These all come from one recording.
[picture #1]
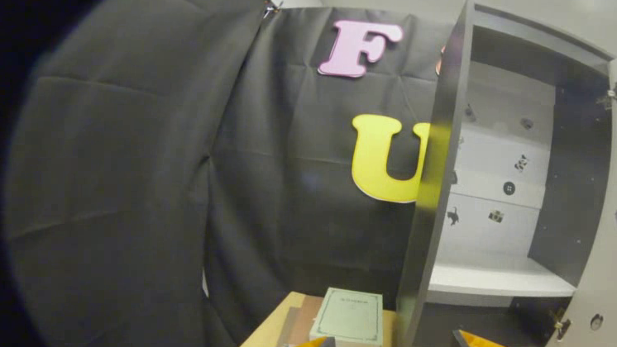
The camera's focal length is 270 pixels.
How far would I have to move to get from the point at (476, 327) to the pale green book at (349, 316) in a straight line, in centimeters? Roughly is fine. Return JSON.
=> {"estimate_cm": 36}
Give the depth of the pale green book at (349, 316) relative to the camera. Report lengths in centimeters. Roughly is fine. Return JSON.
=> {"estimate_cm": 61}
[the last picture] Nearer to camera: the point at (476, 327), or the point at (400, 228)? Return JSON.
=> {"estimate": "point at (476, 327)"}
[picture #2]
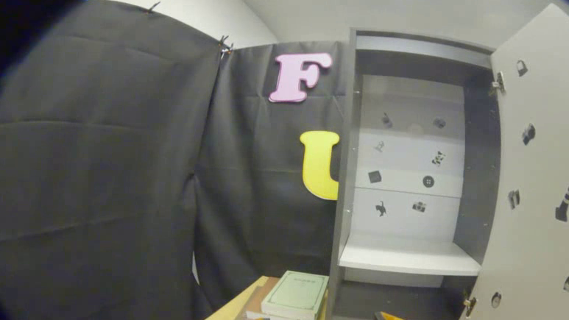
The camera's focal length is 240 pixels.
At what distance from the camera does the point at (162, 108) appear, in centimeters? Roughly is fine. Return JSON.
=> {"estimate_cm": 101}
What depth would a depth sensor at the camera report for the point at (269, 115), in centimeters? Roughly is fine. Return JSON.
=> {"estimate_cm": 115}
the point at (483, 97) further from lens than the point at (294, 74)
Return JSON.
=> {"estimate": false}
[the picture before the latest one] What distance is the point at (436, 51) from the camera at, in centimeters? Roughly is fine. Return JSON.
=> {"estimate_cm": 90}
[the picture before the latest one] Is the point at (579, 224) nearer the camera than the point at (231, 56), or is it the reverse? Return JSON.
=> {"estimate": "point at (579, 224)"}
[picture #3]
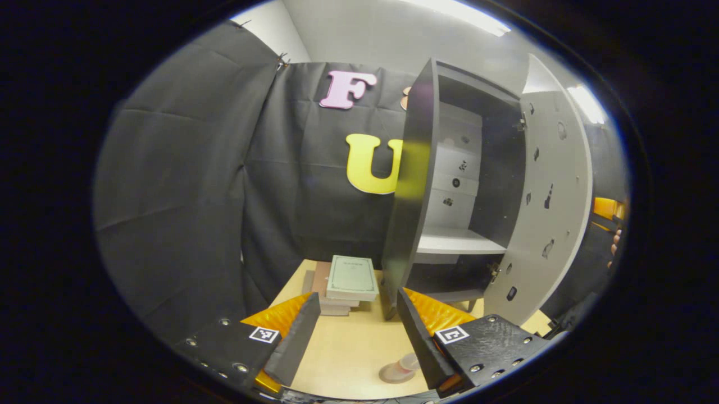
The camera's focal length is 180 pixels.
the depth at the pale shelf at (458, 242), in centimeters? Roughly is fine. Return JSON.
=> {"estimate_cm": 52}
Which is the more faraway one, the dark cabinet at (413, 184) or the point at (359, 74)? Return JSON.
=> {"estimate": "point at (359, 74)"}
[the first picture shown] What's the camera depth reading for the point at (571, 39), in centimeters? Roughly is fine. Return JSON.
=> {"estimate_cm": 30}
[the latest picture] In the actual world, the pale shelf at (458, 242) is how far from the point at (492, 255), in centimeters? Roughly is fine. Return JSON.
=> {"estimate_cm": 19}
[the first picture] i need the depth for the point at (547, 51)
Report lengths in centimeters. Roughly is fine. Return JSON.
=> {"estimate_cm": 36}
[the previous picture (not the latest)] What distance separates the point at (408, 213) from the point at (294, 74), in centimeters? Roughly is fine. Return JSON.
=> {"estimate_cm": 94}
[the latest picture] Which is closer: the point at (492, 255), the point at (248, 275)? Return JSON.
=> {"estimate": "point at (492, 255)"}
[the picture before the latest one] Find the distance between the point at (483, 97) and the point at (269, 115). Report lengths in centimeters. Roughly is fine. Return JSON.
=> {"estimate_cm": 91}
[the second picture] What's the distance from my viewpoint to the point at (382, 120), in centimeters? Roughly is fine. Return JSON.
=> {"estimate_cm": 77}
